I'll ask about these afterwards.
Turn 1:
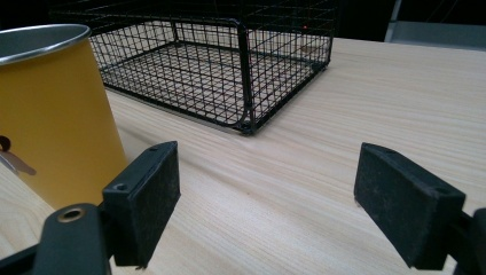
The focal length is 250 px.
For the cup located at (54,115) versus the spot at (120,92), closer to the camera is the cup located at (54,115).
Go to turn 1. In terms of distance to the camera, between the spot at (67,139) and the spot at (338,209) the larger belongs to the spot at (338,209).
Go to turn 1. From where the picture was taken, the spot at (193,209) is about 0.176 metres away.
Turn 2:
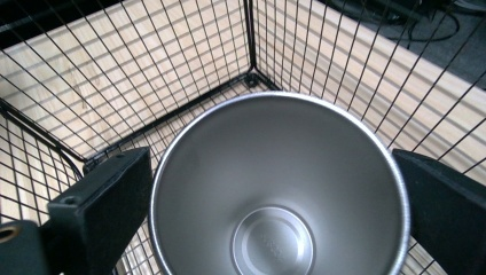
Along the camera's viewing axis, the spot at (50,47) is 0.363 metres out.
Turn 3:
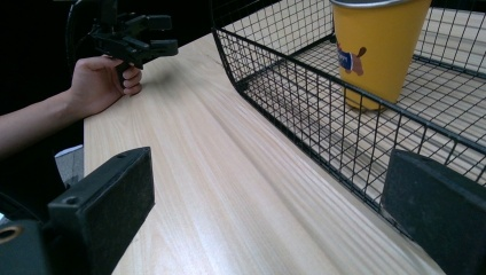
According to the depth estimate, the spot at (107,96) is 0.448 metres from the camera.
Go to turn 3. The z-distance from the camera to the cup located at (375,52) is 0.218 metres.
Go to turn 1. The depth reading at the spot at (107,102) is 0.169 metres.
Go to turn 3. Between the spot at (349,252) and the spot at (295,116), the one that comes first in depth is the spot at (349,252).
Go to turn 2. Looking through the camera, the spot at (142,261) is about 0.185 metres away.
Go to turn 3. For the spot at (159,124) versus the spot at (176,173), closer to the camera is the spot at (176,173).
